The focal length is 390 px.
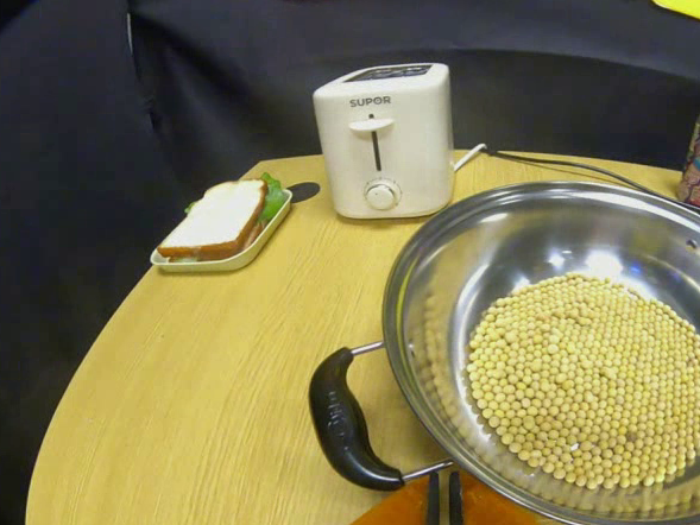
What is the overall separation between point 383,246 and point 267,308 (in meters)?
0.120

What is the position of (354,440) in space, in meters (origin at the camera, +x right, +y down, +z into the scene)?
(-0.001, 0.075, 0.129)

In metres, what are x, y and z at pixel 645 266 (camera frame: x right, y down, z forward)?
(0.218, -0.005, 0.222)

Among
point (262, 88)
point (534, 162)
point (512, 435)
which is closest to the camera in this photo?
point (512, 435)

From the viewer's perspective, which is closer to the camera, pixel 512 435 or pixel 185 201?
pixel 512 435

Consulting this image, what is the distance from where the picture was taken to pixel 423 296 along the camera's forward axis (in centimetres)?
21.0

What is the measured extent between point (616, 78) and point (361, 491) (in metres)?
0.695

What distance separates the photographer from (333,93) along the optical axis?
1.000 ft

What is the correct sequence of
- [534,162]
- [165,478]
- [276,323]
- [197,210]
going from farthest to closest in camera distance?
[534,162]
[197,210]
[276,323]
[165,478]

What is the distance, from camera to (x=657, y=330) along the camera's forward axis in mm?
185

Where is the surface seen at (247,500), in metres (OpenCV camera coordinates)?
(-0.069, 0.144, 0.171)

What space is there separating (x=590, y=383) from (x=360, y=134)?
11.03 inches

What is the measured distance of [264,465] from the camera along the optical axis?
189 mm

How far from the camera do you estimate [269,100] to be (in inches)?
23.86

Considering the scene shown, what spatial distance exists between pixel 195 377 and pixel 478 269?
22.3cm

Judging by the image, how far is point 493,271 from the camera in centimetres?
24.6

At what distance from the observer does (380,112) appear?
0.301 m

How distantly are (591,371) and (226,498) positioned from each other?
23.5cm

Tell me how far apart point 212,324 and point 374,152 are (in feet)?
0.701

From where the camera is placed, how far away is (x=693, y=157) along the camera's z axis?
30.1 centimetres

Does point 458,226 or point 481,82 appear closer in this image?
point 458,226

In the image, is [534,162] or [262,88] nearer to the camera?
[534,162]

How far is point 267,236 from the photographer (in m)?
0.383
